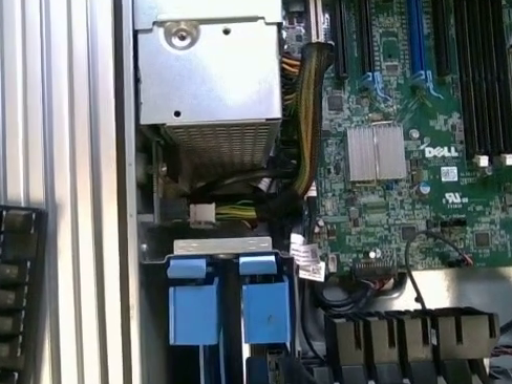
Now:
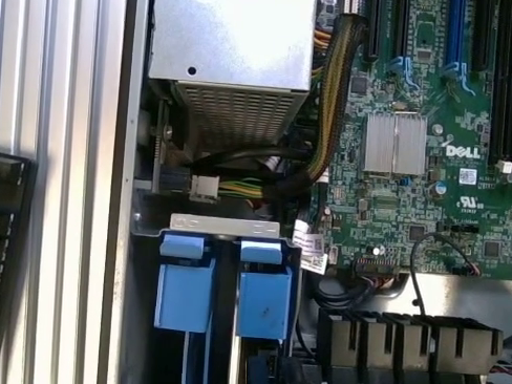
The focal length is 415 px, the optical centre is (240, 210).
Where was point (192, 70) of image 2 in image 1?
[177, 113]
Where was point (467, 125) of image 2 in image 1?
[441, 126]
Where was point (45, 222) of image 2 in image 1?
[59, 266]
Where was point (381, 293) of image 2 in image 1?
[383, 294]
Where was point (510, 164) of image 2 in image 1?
[485, 157]
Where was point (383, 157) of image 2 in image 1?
[366, 166]
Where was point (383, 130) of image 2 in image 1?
[363, 141]
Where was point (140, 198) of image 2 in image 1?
[144, 231]
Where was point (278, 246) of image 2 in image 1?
[272, 257]
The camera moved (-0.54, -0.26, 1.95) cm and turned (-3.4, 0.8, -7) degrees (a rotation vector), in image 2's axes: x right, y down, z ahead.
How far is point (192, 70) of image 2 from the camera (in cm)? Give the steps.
Same point in image 1: (177, 113)
Lens distortion: small
With the camera's turn undone = (177, 113) rotated by (3.4, -0.8, 7) degrees = (184, 79)
Shift in y = 79 - 70 = 9 px, too small to triangulate
Depth by eye ≈ 15.6 cm
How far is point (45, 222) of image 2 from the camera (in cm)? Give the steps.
Same point in image 1: (59, 266)
Lens distortion: small
With the camera's turn undone = (59, 266) rotated by (3.4, -0.8, 7) degrees = (49, 219)
Shift in x = 49 - 45 = 4 px, too small to triangulate
Depth by eye ≈ 32.3 cm
